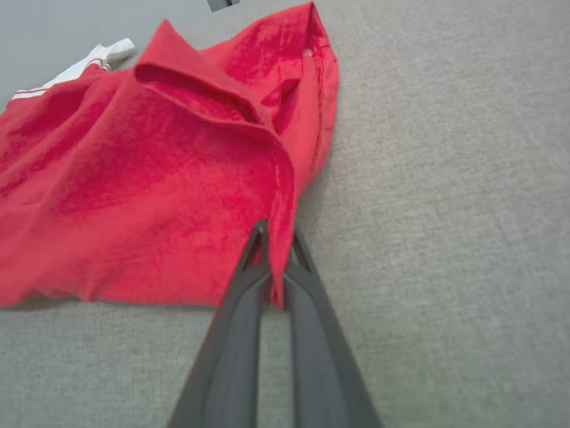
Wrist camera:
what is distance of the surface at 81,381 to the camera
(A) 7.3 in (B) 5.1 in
(B) 5.1 in
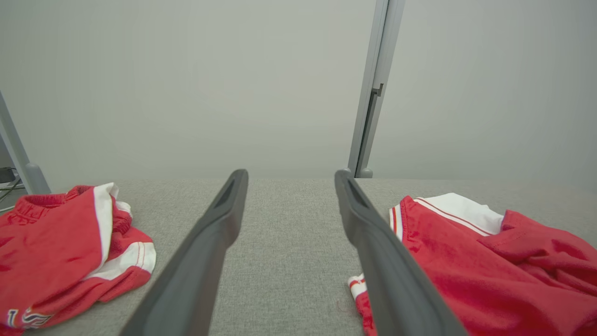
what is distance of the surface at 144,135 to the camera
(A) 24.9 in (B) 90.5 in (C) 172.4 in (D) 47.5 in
(A) 24.9 in
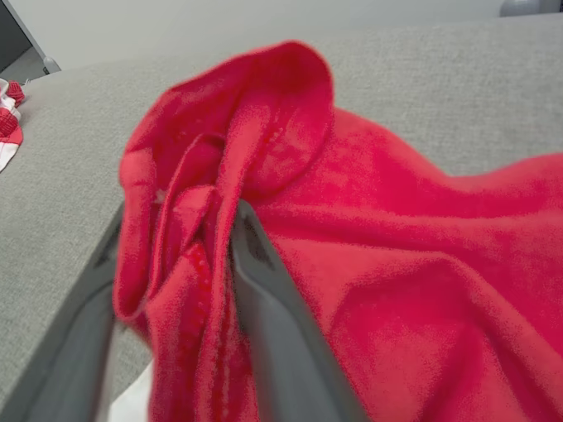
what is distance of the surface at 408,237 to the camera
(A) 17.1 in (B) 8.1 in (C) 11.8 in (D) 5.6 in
(D) 5.6 in
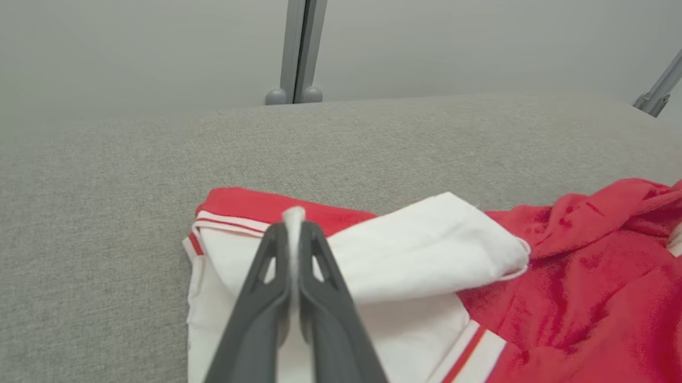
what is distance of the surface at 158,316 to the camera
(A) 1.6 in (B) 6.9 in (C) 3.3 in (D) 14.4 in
(B) 6.9 in
